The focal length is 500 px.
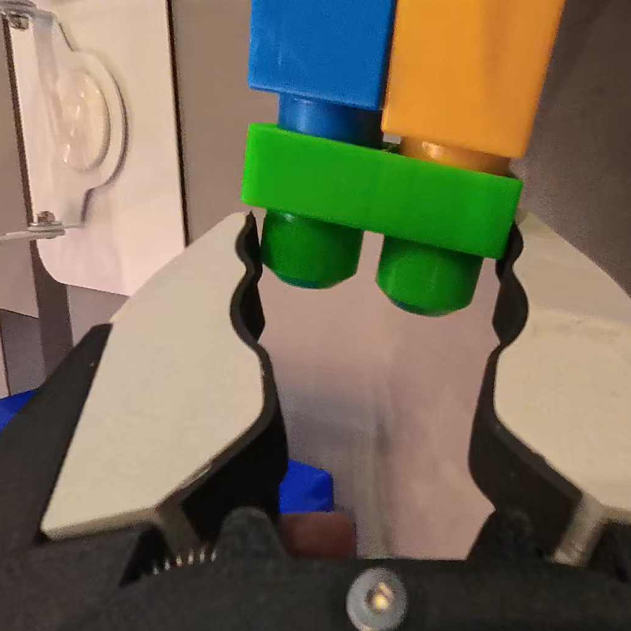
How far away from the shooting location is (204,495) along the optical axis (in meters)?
0.070

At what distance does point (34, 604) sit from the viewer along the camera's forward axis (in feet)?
0.200

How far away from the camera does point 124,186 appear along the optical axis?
329mm

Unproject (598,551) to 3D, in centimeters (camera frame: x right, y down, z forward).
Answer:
(3.6, 2.9, 6.1)

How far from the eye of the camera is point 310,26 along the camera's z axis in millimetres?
97

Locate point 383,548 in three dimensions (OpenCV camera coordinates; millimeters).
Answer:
(39, 119, 273)

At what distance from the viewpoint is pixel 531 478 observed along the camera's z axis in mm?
65

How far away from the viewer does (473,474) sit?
0.079 m

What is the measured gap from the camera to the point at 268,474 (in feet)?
0.260

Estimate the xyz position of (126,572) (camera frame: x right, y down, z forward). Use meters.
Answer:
(-0.020, 0.027, 0.062)

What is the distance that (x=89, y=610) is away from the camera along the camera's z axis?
0.184 ft

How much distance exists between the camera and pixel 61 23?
327 mm
